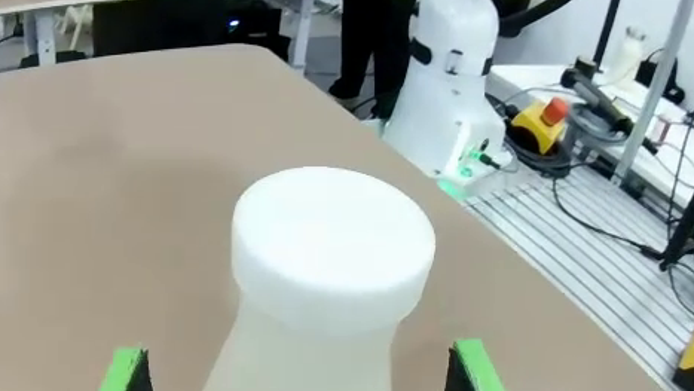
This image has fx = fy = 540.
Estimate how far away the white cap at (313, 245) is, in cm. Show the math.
Actual span ≈ 4.5 cm
Endpoints: (234, 226), (427, 274)
Span in pixels = √((427 - 234)² + (274 - 226)²) = 199 px
Depth = focal length · actual span / span in pixels = 540 · 4.5 / 199 = 12.2 cm
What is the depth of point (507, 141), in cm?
85.2
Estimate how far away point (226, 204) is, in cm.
42.4
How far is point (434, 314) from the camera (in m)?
0.35
